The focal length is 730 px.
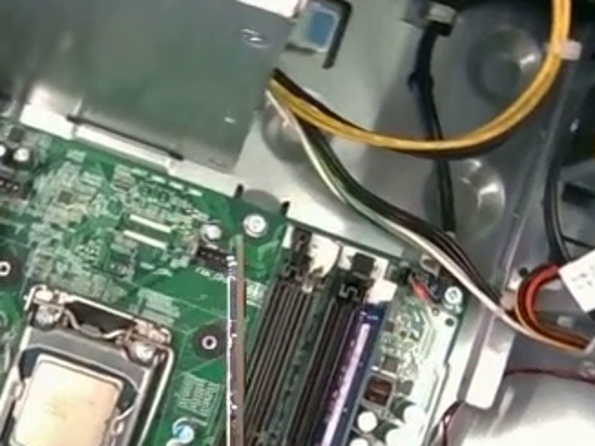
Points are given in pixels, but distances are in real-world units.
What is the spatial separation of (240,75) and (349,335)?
12.2 centimetres

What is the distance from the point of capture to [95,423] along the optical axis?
23.1 centimetres

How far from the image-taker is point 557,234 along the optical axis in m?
0.205

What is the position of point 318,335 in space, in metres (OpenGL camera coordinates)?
(0.007, -0.038, -0.245)

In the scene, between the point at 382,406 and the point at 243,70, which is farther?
the point at 382,406

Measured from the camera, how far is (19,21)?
0.160 meters

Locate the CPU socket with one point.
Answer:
[68,421]

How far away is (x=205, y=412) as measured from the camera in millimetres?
244

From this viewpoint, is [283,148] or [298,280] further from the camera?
[283,148]

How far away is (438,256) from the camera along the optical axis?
254 millimetres

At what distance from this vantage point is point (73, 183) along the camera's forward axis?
244 mm

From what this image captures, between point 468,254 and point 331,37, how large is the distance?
0.094 metres

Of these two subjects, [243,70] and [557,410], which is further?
[557,410]

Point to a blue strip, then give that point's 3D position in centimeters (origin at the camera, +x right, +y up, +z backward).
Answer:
(345,395), at (1.5, -5.3, -22.6)

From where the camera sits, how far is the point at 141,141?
25.3 cm

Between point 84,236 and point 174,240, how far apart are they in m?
0.031

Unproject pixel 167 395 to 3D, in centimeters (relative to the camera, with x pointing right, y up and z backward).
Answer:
(-4.4, -5.9, -24.1)

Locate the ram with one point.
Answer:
(236,395)

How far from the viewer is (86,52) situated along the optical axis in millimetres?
168

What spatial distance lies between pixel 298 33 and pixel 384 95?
3.9 centimetres
